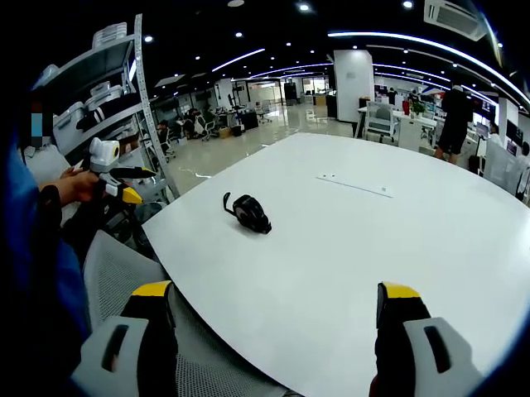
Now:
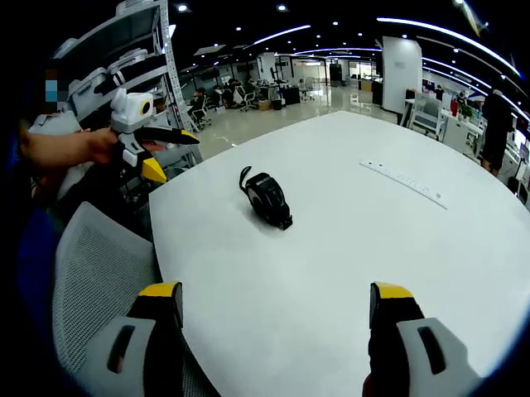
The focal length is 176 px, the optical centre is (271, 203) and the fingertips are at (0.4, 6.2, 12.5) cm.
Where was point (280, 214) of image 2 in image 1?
[262, 223]
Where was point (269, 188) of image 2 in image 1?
[252, 205]
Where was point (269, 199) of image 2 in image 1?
[253, 213]
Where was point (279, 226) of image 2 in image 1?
[262, 232]
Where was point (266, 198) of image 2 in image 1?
[251, 212]
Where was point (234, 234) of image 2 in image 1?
[229, 243]
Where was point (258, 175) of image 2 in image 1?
[242, 197]
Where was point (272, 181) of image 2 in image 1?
[253, 200]
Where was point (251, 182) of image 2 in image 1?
[237, 202]
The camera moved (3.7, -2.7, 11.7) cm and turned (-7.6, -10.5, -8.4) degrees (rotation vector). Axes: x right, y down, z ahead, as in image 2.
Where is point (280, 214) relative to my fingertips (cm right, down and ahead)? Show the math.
Same point in image 1: (262, 223)
Lens distortion: small
With the camera's turn undone = (262, 223) rotated by (7.6, 10.5, 8.4) degrees = (293, 200)
Shift in y = 200 - 214 = -14 px
Pixels from centre = 200 - 203 = -3 px
Depth = (focal length * move down - pixels from centre * move ahead) / shift = (176 * (-2.7) - (-3) * 11.7) / (-14) = (-475.2 - (-35.1)) / (-14) = -440.1 / (-14) = 31.4 cm
Right of the camera = (x - centre x) * depth / focal length = (280 - 271) * 31.4 / 176 = 1.6 cm
Down from the camera = (y - centre y) * depth / focal length = (214 - 203) * 31.4 / 176 = 2.0 cm
Offset = (right, down, depth) - fingertips = (1.6, 2.0, 31.4) - (0.4, 6.2, 12.5) = (1.2, -4.2, 18.9) cm
Between the fingers? no
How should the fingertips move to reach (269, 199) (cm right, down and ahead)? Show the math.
Same point in image 1: (253, 213)
Lens distortion: too large to triangulate
Depth: about 30.8 cm
Right of the camera = (x - centre x) * depth / focal length = (269 - 271) * 30.8 / 176 = -0.4 cm
Down from the camera = (y - centre y) * depth / focal length = (199 - 203) * 30.8 / 176 = -0.7 cm
Offset = (right, down, depth) - fingertips = (-0.4, -0.7, 30.8) - (0.4, 6.2, 12.5) = (-0.8, -6.9, 18.3) cm
Between the fingers? no
